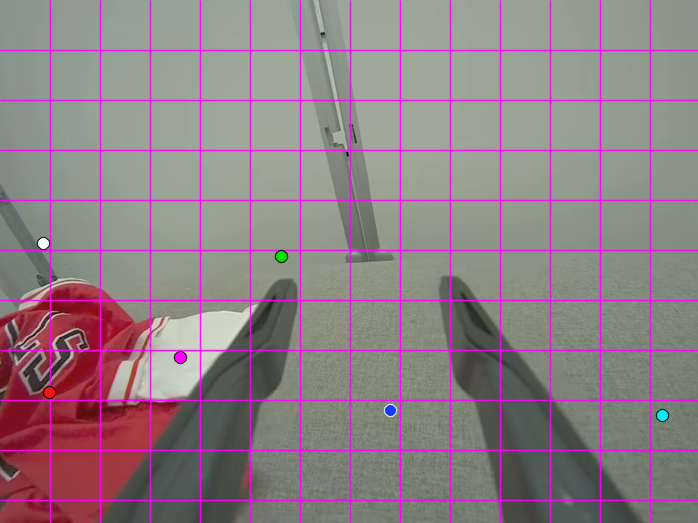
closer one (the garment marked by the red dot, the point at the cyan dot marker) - the point at the cyan dot marker
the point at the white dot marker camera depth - 107 cm
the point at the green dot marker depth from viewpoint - 87 cm
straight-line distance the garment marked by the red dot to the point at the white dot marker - 108 cm
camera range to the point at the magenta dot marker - 32 cm
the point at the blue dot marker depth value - 25 cm
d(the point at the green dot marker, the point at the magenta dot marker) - 56 cm
